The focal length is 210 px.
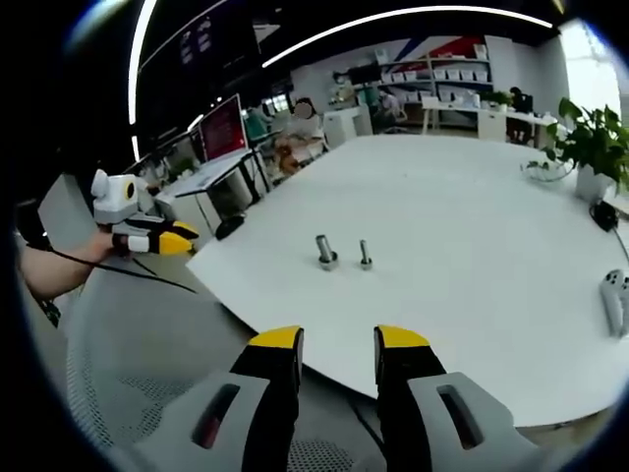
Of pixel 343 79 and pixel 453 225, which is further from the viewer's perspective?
pixel 343 79

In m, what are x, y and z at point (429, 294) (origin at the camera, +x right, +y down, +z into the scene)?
(0.156, 0.089, 0.284)

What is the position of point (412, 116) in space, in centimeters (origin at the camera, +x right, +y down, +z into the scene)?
(206.8, -295.9, 422.1)

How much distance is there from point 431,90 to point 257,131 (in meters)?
4.243

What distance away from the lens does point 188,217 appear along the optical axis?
1958 millimetres

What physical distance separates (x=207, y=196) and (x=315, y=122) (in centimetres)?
148.0

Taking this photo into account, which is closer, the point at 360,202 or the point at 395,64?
the point at 360,202

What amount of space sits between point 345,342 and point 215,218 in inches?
90.25

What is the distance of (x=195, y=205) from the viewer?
1936 millimetres

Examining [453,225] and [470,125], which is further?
[470,125]

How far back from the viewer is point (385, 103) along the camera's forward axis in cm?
355.6

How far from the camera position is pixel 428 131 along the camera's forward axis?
373.2 centimetres

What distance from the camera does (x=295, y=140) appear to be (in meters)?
2.291

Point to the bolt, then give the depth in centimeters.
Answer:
[365, 256], 34.5 centimeters

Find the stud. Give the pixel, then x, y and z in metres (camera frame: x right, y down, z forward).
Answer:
[326, 252], at (-0.003, 0.028, 0.370)

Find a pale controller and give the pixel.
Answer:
(614, 298)

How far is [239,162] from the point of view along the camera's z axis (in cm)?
69.0

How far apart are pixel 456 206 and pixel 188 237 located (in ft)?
1.840

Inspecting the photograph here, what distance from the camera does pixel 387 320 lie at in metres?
0.273

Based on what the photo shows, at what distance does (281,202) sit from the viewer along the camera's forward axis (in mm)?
690
